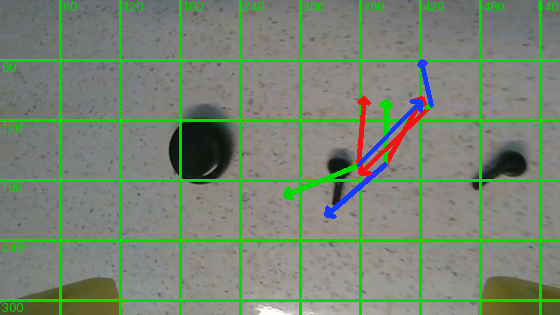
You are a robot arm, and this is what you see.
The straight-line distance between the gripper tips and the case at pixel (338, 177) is one hundred fifty-three millimetres.
